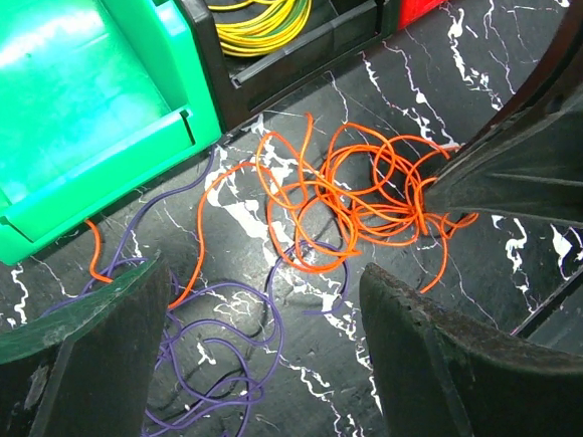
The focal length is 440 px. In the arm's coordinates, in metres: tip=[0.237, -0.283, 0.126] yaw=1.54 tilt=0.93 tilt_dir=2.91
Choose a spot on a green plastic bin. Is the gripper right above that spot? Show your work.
Green plastic bin: at (50, 93)
Where the gripper would land: (214, 252)
Gap right in the picture ≈ -0.089 m
Gap up in the picture ≈ 0.085 m
Picture right, in the arm's axes = (cos(yaw), sin(yaw)) = (cos(1.54), sin(1.54)) = (0.031, 1.000)
Picture up, in the arm's axes = (-sin(yaw), cos(yaw)) = (-1.000, 0.031)
Move = gap right × picture right + gap up × picture up = -0.089 × (0.031, 1.000) + 0.085 × (-1.000, 0.031) = (-0.088, -0.086) m
Target = tip + move = (0.237, -0.283) + (-0.088, -0.086) = (0.149, -0.369) m
Distance to move = √((-0.088)² + (-0.086)²) = 0.123 m
Lined up (within 0.02 m)? 0.123 ≥ 0.02, so no
